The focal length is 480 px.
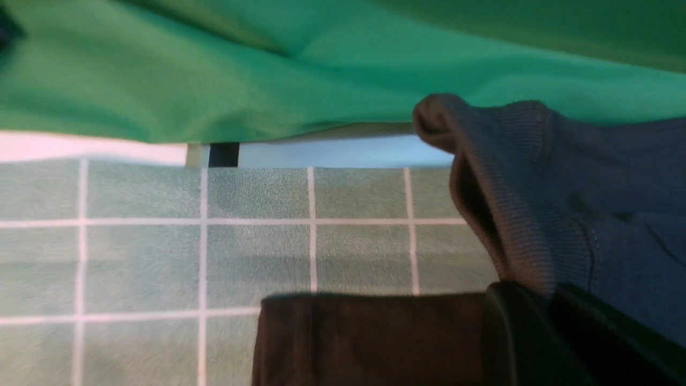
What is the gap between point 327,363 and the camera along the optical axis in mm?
201

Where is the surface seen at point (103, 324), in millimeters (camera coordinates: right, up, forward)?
(-93, -48, 187)

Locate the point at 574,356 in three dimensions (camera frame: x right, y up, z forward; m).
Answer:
(0.043, -0.029, 0.090)

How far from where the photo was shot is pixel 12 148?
7.63 inches

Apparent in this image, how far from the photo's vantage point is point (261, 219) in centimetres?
20.5

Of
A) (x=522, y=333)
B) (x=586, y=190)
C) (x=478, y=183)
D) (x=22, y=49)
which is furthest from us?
(x=586, y=190)

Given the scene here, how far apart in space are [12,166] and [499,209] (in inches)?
7.33

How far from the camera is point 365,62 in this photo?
20.0 cm

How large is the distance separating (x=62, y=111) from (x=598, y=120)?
236mm

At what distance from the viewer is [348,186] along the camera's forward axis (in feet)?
0.699

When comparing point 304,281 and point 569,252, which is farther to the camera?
point 304,281

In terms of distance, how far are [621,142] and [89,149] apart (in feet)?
0.770

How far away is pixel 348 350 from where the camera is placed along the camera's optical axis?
0.203 m

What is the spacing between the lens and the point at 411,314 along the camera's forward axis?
210 mm

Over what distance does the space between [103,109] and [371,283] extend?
0.418 ft

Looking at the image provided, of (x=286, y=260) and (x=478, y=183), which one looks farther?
(x=286, y=260)

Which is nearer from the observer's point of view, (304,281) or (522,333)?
(522,333)

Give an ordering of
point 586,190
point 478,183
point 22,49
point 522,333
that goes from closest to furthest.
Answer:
point 522,333
point 478,183
point 22,49
point 586,190

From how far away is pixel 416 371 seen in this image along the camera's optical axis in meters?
0.207

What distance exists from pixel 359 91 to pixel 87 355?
14.8 cm

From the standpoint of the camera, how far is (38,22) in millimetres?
174

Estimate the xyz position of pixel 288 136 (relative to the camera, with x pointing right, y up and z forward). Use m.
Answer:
(-0.024, 0.027, 0.209)

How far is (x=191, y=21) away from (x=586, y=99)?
178mm
